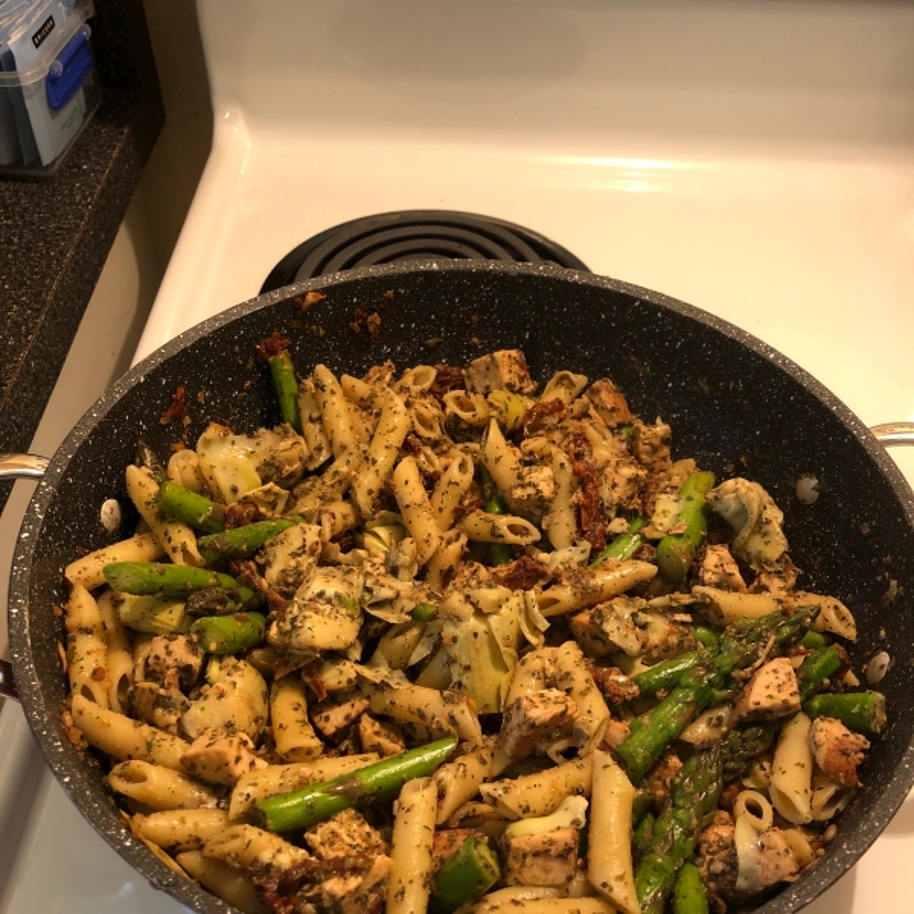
Is the artichoke heart seen at (322, 613) small enough across to fit a 5.3 cm opening?
A) No
B) Yes
Answer: B)
From the camera's point of view, which is nearer: the sun-dried tomato seen at (588, 492) or the asparagus spear seen at (351, 788)?
A) the sun-dried tomato
B) the asparagus spear
Answer: B)
width of the asparagus spear seen at (351, 788)?
Answer: 1.1 cm
How wide is the penne pasta seen at (381, 453), for grasping purposes?
Answer: 1.2 cm
How long does the asparagus spear seen at (351, 788) measure from end to end?
A) 4.6 cm
B) 12.2 cm
C) 7.5 cm
Answer: C)
